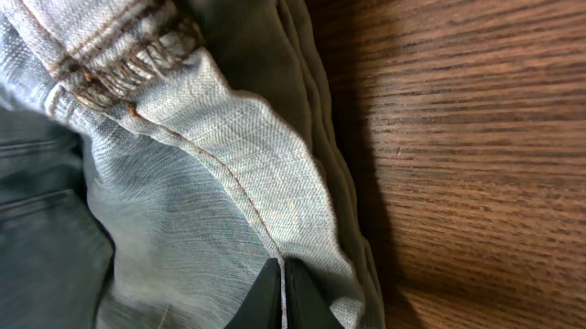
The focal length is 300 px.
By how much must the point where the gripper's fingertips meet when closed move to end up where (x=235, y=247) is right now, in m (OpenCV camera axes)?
(-0.019, -0.005, 0.012)

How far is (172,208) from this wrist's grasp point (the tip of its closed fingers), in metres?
0.053

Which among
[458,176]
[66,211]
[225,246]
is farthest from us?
[66,211]

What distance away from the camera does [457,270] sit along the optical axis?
0.069 m

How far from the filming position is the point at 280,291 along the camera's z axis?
7.0cm

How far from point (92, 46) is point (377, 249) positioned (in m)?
0.089

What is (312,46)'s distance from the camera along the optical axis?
73mm

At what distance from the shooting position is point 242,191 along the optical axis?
0.276 feet

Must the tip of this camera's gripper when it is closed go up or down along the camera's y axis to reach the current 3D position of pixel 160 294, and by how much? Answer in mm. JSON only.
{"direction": "down", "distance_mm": 31}

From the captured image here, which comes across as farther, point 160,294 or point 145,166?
point 160,294

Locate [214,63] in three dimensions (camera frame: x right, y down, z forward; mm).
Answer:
(-17, -23, 68)

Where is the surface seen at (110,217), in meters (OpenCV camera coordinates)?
(-0.083, 0.025, 0.137)

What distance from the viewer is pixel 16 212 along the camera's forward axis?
134mm

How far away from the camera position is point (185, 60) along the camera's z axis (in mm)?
69

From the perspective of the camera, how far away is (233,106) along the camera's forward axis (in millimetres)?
71

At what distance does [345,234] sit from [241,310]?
0.032m

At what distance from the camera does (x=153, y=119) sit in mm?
80

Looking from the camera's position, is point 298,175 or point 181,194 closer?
point 298,175

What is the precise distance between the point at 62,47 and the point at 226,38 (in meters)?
0.041

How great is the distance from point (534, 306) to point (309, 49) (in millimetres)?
74

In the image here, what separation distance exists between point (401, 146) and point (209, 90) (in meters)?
0.047

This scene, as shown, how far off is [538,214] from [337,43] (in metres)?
0.055

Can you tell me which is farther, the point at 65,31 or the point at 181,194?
the point at 181,194

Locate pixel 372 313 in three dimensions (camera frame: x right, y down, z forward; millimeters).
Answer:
(23, 41, 81)

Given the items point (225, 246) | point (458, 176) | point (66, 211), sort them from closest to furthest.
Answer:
point (458, 176)
point (225, 246)
point (66, 211)

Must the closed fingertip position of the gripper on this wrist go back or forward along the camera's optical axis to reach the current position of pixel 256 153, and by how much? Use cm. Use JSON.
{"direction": "back", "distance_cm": 1.9}

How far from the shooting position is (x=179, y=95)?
7.3 centimetres
